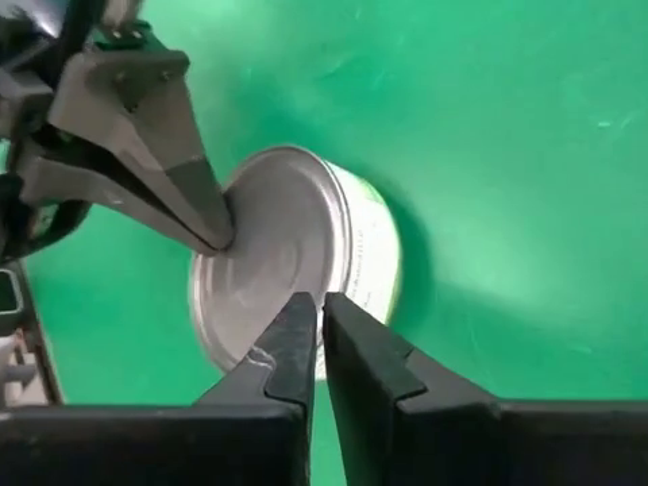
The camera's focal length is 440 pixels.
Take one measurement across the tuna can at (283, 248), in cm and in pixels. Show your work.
Physical size ≈ 8.7 cm
Edges: (190, 276), (391, 217)
Apparent size = √((391 − 190)² + (276 − 217)²) = 209 px
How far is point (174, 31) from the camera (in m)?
0.271
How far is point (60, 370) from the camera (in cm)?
31.0
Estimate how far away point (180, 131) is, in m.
0.171
